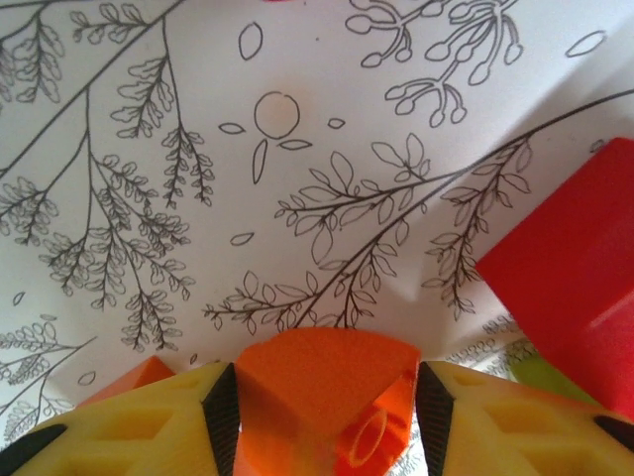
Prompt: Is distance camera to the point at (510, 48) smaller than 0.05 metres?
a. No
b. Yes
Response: a

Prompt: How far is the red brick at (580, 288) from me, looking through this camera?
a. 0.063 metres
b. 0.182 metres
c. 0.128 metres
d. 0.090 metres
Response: a

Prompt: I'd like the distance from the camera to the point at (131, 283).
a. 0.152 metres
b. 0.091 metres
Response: b

